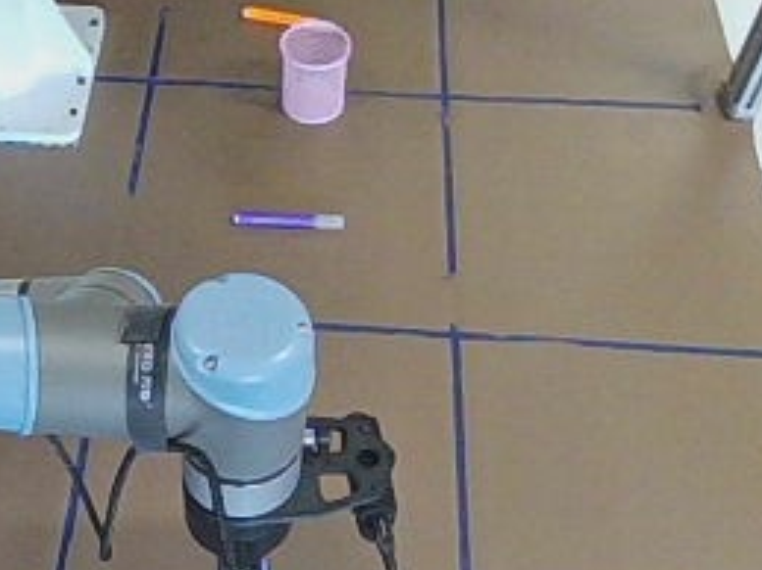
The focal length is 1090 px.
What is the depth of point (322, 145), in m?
1.413
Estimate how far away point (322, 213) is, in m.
1.334
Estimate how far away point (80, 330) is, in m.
0.583
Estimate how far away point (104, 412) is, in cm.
58.4
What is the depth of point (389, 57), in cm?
151.0
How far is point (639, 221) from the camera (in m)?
1.338
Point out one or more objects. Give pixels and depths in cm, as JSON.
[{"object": "aluminium frame post", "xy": [742, 95], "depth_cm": 141.1}]
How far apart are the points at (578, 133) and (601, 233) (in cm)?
17.2
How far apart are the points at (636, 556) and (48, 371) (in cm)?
73.2
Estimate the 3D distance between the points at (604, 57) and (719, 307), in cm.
44.4
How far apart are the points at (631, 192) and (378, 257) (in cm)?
34.2
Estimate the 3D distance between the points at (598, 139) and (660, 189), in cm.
10.8
